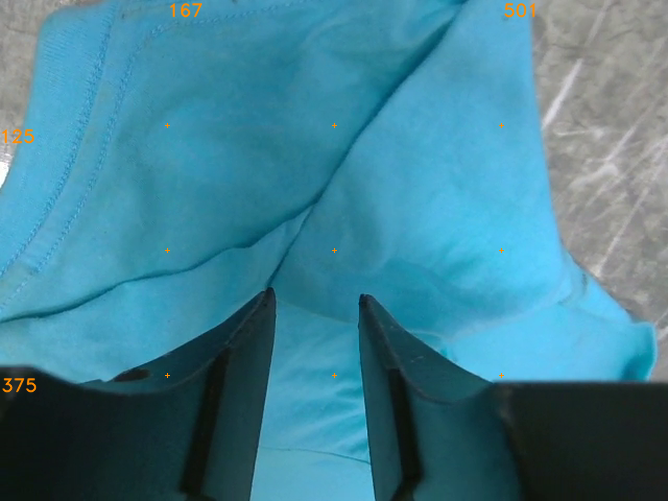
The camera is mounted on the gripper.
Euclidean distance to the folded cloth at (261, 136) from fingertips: 2.5 in
